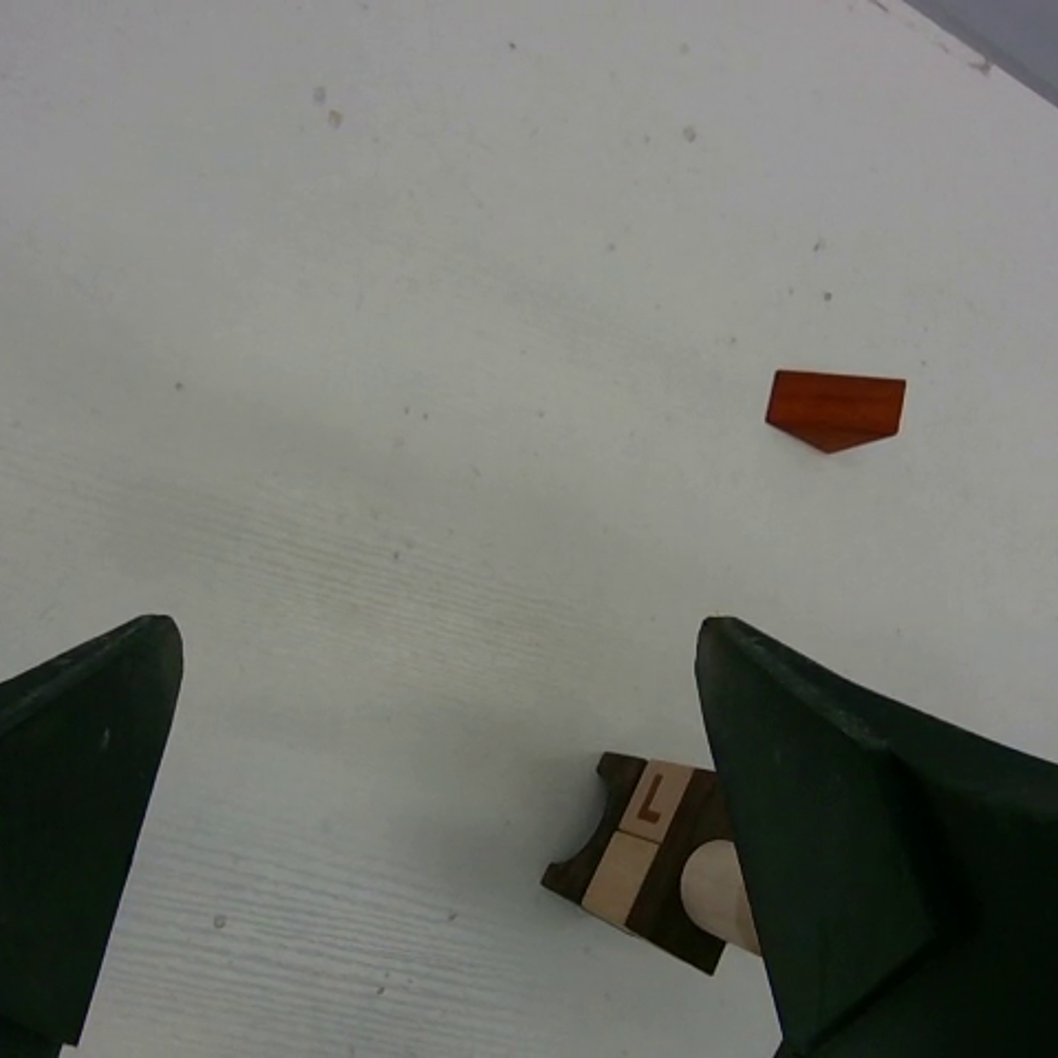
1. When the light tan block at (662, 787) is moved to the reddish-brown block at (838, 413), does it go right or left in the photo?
right
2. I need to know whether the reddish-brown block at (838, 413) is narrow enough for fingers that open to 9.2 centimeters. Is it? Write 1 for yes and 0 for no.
1
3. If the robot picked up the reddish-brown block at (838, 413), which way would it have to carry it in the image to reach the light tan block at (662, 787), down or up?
down
